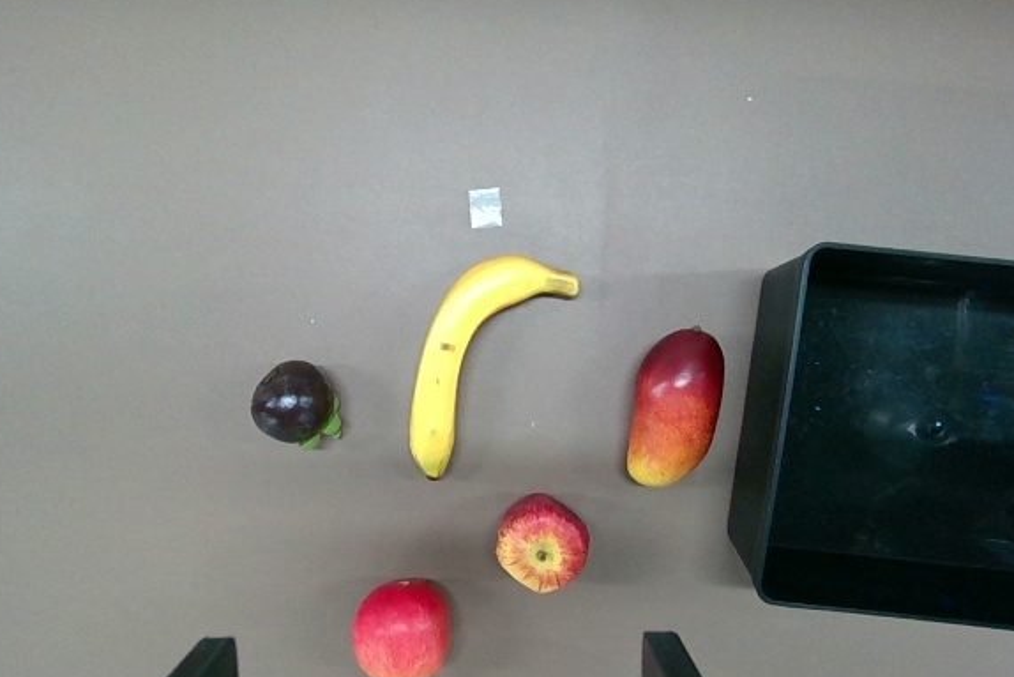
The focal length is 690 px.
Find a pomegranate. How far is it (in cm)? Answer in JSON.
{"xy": [401, 626], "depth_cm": 50.6}
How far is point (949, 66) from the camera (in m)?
0.503
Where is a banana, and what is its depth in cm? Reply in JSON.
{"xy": [504, 281], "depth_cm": 50.0}
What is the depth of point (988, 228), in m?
0.516
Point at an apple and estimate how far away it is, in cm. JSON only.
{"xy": [543, 538], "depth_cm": 49.4}
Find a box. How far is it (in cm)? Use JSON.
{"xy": [892, 471], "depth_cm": 53.9}
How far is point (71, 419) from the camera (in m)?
0.562
